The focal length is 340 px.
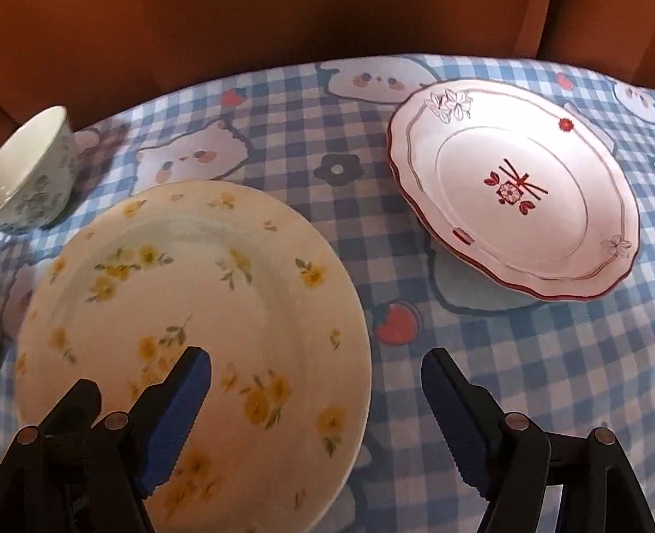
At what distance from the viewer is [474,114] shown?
21.0 centimetres

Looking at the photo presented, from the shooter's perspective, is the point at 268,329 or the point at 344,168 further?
the point at 344,168

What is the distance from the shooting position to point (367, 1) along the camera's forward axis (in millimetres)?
225

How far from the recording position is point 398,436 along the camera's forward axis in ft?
0.461

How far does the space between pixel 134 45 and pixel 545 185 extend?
1.188 ft

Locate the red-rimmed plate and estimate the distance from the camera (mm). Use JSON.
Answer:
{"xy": [514, 196], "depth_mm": 188}

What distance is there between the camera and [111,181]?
0.237 m

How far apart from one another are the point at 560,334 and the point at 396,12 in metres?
0.285

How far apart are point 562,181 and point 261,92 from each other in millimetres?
255

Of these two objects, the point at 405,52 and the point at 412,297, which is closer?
the point at 412,297

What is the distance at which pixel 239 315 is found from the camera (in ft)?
0.530

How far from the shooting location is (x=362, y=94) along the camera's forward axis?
0.837 ft

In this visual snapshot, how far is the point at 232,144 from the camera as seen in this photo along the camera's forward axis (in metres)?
0.239

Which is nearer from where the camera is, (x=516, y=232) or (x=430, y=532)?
(x=430, y=532)

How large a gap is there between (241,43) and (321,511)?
13.42 inches

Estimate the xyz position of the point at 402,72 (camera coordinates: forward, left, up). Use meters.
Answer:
(0.262, -0.070, 0.175)

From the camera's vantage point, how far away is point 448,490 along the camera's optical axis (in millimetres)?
125

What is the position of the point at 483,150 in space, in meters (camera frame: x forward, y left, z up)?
(0.206, -0.109, 0.080)
